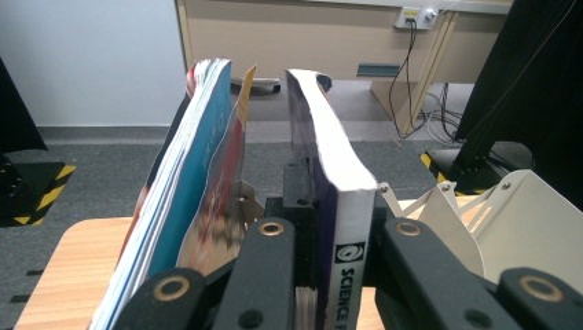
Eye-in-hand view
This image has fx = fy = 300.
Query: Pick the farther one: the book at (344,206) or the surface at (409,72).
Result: the surface at (409,72)
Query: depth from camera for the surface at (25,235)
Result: 1087 mm
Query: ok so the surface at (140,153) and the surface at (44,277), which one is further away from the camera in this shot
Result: the surface at (140,153)
